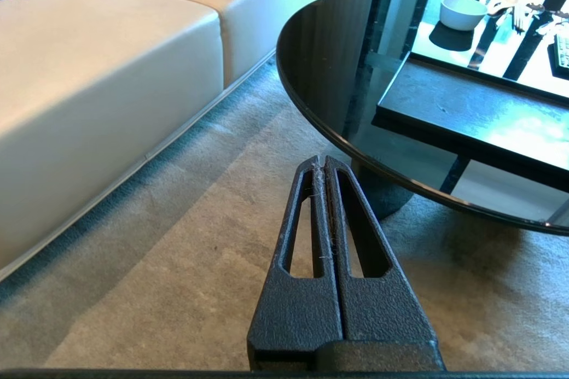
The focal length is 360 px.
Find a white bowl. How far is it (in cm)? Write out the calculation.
Pixel: (463, 11)
Endpoints: (440, 8), (481, 18)
Size in the image = √((481 − 440)² + (18 − 8)²) = 42 px
True size ≈ 10.4 cm
Distance from the camera = focal length × true size ÷ size in the image = 360 × 10.4 ÷ 42 = 89.1 cm
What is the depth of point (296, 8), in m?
1.448
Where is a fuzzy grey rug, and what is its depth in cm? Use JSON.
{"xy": [132, 297], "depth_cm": 84.3}
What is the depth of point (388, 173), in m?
0.545
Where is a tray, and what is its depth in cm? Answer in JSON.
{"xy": [497, 121], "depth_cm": 64.2}
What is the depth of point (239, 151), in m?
1.216
